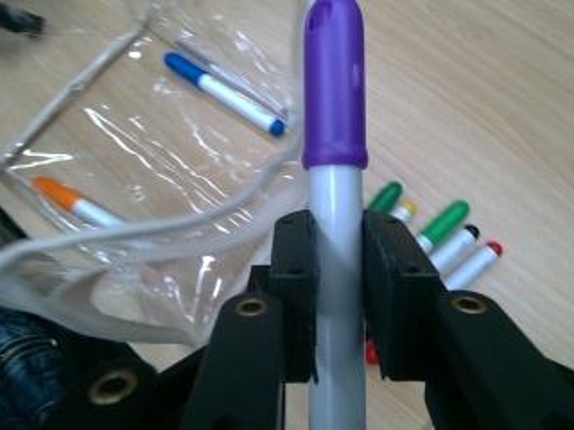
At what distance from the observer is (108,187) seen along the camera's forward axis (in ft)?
1.114

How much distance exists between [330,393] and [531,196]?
0.307m

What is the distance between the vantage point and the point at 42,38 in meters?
0.395

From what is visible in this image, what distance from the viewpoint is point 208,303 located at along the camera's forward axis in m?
0.305

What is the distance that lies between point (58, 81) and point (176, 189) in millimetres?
167

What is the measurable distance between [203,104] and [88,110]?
10.6 cm

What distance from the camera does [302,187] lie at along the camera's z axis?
12.97 inches

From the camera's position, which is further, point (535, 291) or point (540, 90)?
point (540, 90)

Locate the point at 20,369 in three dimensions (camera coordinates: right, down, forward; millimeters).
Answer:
(-216, 126, 324)

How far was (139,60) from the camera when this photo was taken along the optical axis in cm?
37.9

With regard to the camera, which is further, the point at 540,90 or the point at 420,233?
the point at 540,90

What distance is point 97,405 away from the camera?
0.053 metres

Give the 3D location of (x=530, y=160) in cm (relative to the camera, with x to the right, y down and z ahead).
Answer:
(21.1, -4.7, 32.7)

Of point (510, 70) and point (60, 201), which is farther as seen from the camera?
point (510, 70)

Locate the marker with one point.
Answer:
[332, 135]

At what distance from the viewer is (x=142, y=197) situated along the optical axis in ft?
1.098

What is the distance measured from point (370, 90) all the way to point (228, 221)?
17.7 centimetres

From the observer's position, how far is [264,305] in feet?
0.226
